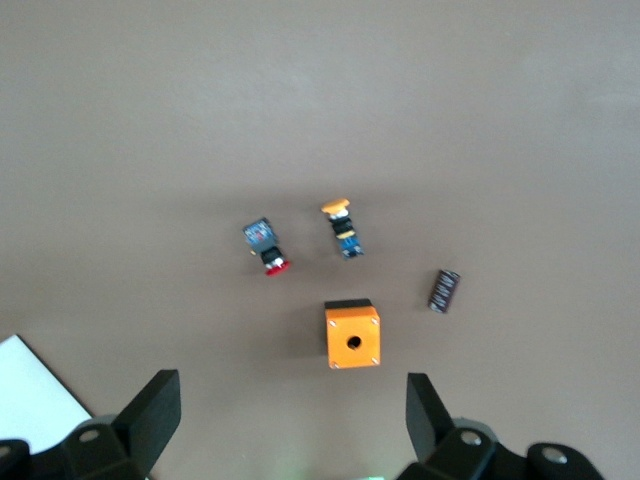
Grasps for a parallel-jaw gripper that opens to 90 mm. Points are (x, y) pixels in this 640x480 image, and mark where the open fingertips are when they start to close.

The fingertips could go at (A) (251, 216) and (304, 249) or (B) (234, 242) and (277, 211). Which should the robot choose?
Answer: B

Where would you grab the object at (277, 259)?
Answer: [[246, 254], [284, 236]]

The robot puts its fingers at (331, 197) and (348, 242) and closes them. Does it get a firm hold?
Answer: No

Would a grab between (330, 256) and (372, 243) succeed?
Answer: Yes

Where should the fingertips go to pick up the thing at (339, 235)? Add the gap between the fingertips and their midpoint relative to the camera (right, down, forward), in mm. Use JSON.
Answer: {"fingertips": [[327, 233], [358, 222]], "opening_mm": 47, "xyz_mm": [29, -20, 555]}

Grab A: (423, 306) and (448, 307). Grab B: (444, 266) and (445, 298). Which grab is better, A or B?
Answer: A

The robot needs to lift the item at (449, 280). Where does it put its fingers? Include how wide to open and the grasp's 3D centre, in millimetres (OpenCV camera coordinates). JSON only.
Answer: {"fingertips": [[428, 310], [449, 265]], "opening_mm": 78, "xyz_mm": [178, 72, 594]}

